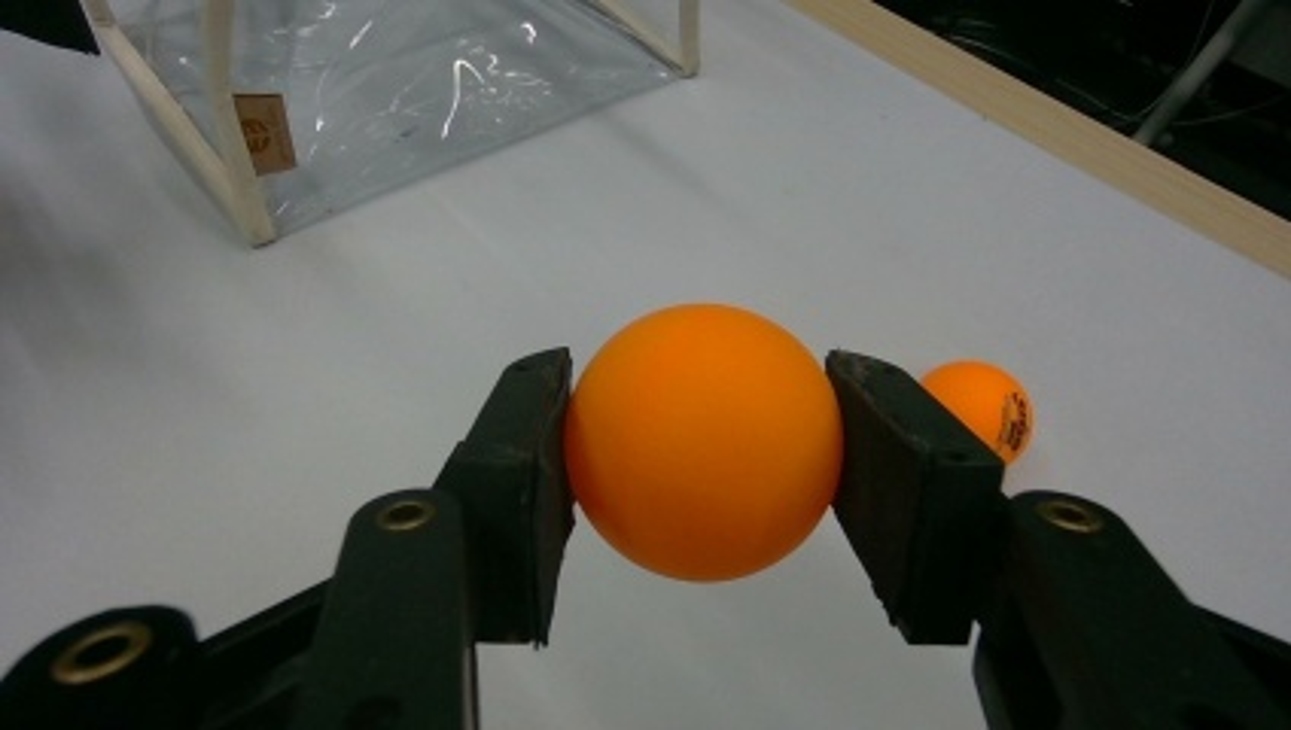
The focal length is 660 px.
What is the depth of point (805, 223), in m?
0.309
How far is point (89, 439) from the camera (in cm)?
22.0
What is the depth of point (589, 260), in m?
0.285
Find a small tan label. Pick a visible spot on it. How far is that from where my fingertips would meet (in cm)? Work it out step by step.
Where the fingertips would meet: at (696, 402), depth ~ 11.2 cm
Small tan label: at (263, 111), depth ~ 25.7 cm
Ahead = object depth - fingertip depth = 25.7 - 11.2 = 14.5 cm
Right of the fingertips ~ -15.8 cm
Down from the fingertips ~ -10.6 cm
Distance = sqrt(ahead**2 + right**2 + down**2) = sqrt(14.5**2 + (-15.8)**2 + (-10.6)**2) = 23.9 cm
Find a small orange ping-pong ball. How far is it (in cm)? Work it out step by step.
Location: (975, 387)
Edges: (947, 362), (1028, 436)
Size in the image = sqrt((1028 - 947)**2 + (436 - 362)**2) = 110 px
True size ~ 3.4 cm
Distance from the camera = focal length * true size / size in the image = 660 * 3.4 / 110 = 20.4 cm
